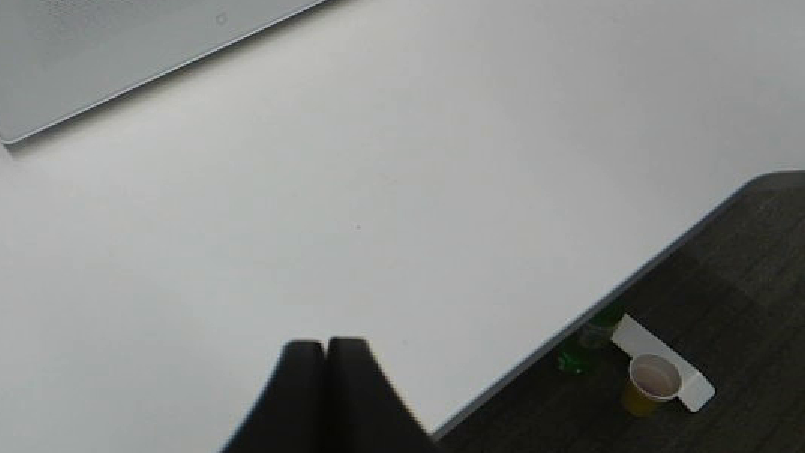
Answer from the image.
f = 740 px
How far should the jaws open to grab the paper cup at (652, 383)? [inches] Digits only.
3.1
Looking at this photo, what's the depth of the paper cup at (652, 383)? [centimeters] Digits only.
115.6
